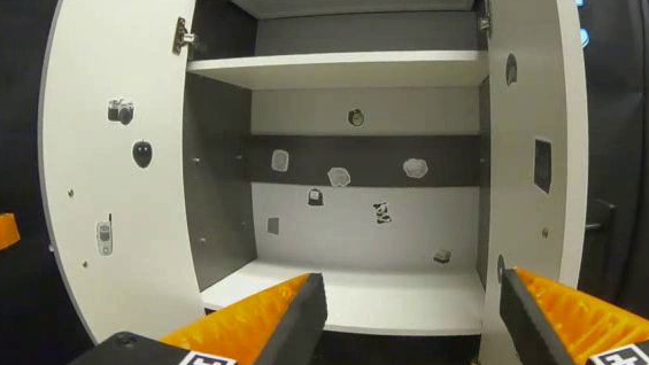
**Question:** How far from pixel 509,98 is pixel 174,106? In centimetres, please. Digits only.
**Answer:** 47.8

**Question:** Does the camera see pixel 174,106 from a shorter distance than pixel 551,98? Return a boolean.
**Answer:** False

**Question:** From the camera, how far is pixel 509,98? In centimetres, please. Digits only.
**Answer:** 33.4

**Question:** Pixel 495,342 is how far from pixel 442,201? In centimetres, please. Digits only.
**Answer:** 43.3

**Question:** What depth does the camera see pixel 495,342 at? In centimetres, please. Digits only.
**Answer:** 39.9

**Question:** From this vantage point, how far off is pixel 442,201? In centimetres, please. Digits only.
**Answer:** 78.2

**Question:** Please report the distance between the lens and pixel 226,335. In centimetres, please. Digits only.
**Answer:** 11.2

